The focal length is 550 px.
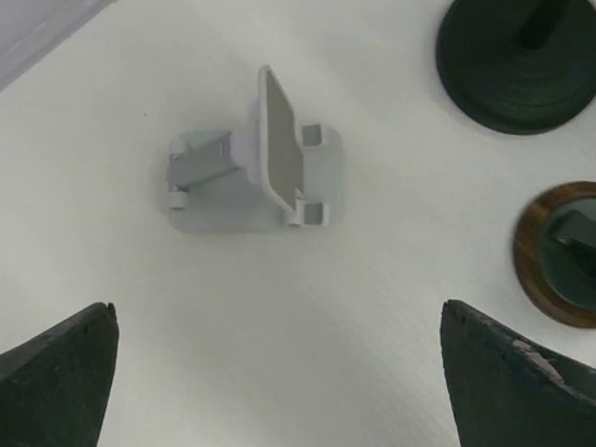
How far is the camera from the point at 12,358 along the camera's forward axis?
10.0 centimetres

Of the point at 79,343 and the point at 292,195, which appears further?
the point at 292,195

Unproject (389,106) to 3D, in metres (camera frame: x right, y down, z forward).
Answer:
(0.059, -0.076, 0.365)

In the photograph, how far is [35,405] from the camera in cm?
9.6

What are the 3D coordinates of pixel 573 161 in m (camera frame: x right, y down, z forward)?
(0.177, -0.040, 0.359)

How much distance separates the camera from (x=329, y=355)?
1.096 feet

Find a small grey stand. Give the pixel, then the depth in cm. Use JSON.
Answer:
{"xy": [254, 176], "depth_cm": 25.5}

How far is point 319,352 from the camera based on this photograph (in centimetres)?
33.4

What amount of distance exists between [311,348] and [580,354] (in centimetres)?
16.4

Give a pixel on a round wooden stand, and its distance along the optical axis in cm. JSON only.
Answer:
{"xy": [588, 260], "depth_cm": 33.4}

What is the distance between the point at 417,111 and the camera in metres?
0.364

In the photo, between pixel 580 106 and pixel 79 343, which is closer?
pixel 79 343

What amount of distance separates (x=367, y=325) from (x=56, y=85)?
0.846ft

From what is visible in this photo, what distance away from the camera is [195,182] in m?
0.337

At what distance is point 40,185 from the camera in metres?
0.354

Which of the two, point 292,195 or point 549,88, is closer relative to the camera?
point 292,195

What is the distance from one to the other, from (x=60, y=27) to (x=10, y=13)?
1.38 inches

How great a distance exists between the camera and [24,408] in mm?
92

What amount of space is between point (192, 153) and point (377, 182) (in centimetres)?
11.8
